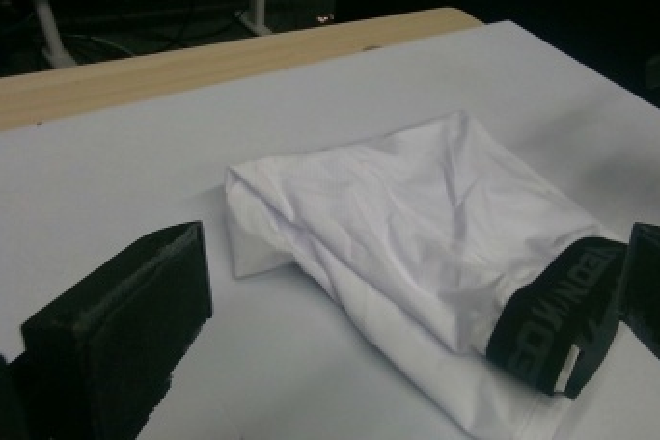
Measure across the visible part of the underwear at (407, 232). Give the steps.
Real size ~ 20.9 cm
Edge pixels: (294, 155), (597, 361)
Apparent size = sqrt((597 - 294)**2 + (361 - 155)**2) = 366 px
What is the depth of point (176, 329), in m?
0.072
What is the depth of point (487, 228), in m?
0.300
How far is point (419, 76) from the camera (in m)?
0.443
